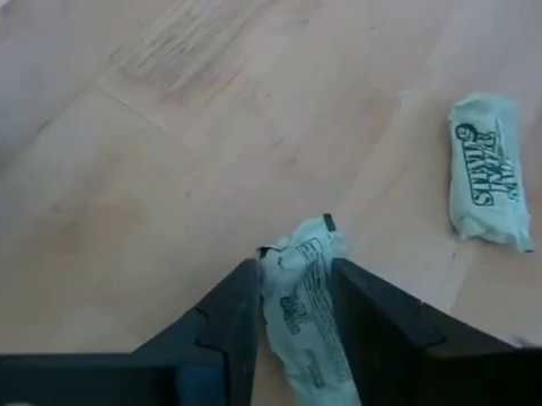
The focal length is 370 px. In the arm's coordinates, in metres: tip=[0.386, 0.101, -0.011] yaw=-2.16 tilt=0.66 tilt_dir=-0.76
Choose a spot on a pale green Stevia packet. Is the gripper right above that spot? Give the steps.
Pale green Stevia packet: pixel (299, 296)
Going straight down, the gripper lands at: (291, 270)
Offset right in the image ≈ -0.001 m
Offset up in the image ≈ -0.008 m
Image right, in the arm's axes = (cos(yaw), sin(yaw)) = (cos(-2.16), sin(-2.16)) = (-0.556, -0.831)
Image up, in the arm's axes = (-sin(yaw), cos(yaw)) = (0.831, -0.556)
Move = offset right × image right + offset up × image up = -0.001 × (-0.556, -0.831) + (-0.008) × (0.831, -0.556) = (-0.006, 0.005) m
Goal = tip + move = (0.386, 0.101) + (-0.006, 0.005) = (0.380, 0.106) m
Length of the move = √((-0.006)² + 0.005²) = 0.008 m
Lined up (within 0.02 m)? 0.008 < 0.02, so yes
